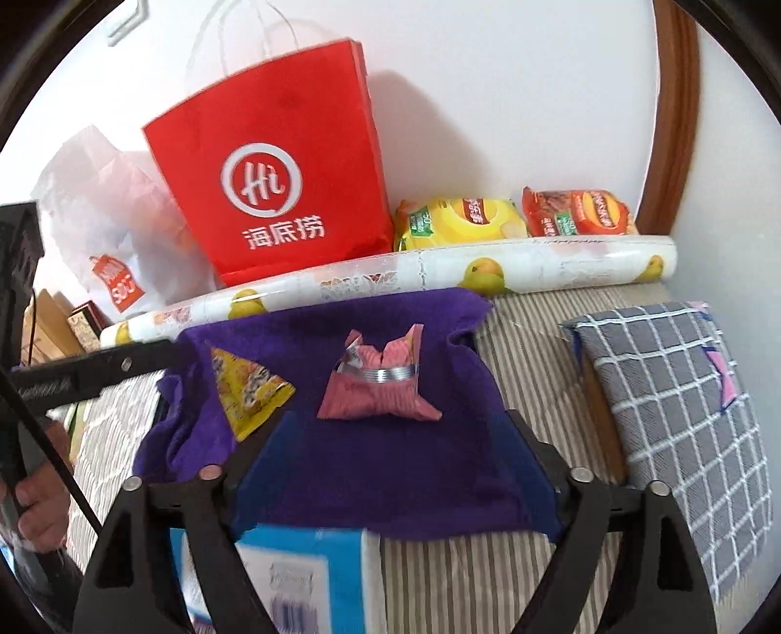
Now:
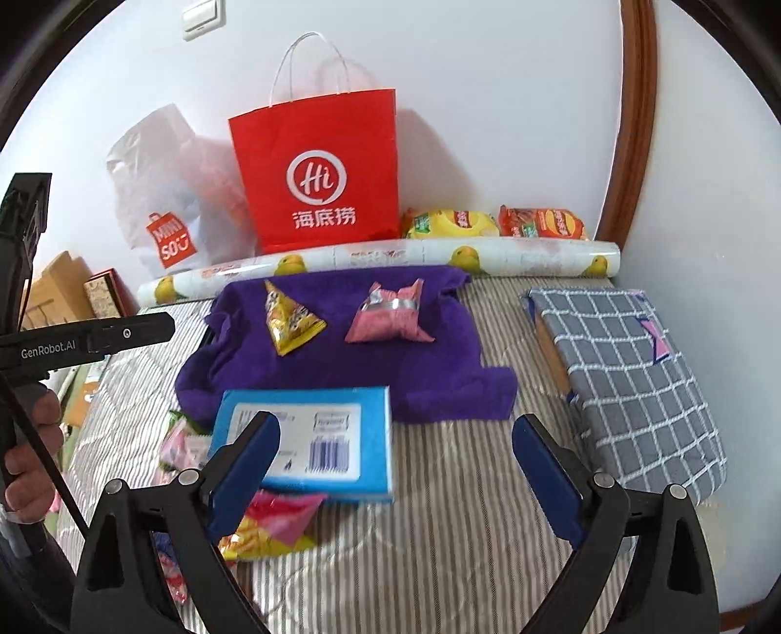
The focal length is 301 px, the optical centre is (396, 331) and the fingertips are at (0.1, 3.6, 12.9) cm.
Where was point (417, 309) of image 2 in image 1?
[414, 375]
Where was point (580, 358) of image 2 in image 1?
[644, 437]
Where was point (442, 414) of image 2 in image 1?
[453, 534]
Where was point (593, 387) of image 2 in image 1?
[657, 476]
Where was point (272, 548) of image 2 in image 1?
out of view
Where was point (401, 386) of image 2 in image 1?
[395, 500]
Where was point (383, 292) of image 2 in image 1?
[363, 351]
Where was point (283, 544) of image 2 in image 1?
out of view
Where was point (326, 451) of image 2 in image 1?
[289, 614]
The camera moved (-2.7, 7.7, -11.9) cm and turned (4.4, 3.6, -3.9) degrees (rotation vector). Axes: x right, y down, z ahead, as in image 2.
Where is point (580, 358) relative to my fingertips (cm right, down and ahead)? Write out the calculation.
In image 1: (644, 437)
Lens distortion: too large to triangulate
Estimated depth: about 28.4 cm
Right of the camera: about 20.0 cm
Down from the camera: about 2.9 cm
From the fingertips = (right, down, depth) - fingertips = (20.0, 2.9, 28.4) - (0.1, 3.6, 12.9) = (19.9, -0.7, 15.5) cm
Would the fingertips close on that exact spot? no
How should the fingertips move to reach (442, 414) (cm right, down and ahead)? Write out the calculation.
In image 1: (453, 534)
Lens distortion: too large to triangulate
Estimated depth: about 28.0 cm
Right of the camera: about 4.4 cm
Down from the camera: about 7.9 cm
From the fingertips = (right, down, depth) - fingertips = (4.4, 7.9, 28.0) - (0.1, 3.6, 12.9) = (4.3, 4.3, 15.1) cm
Would the fingertips close on that exact spot? no
